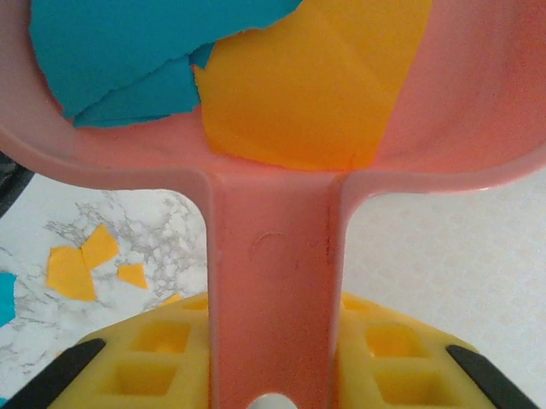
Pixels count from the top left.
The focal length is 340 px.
The actual distance between pixel (x=261, y=380) and pixel (x=243, y=246) is close to 3.0 cm.
Along the camera's viewing axis, pixel (x=357, y=255) is 83.8 cm out.
The range from the camera to pixel (x=171, y=349) is 7.4 cm.
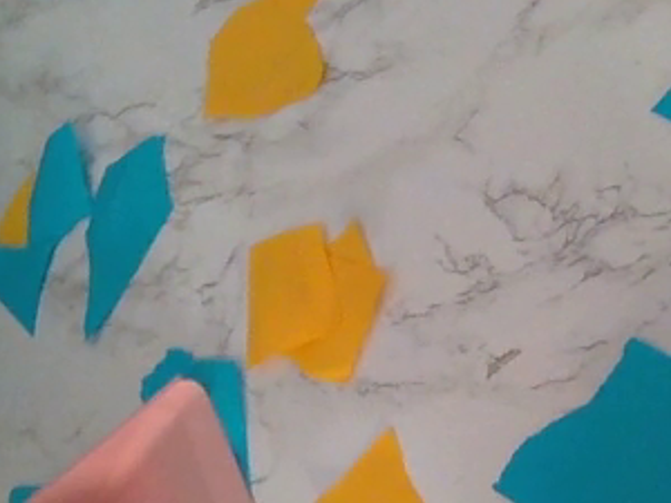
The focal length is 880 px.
The actual distance between pixel (x=121, y=361) and pixel (x=209, y=148) is close to 10.7 cm.
Along the camera's viewing axis, pixel (x=629, y=434) is 24.5 cm out.
The range from the camera to pixel (x=164, y=164) is 44.1 cm.
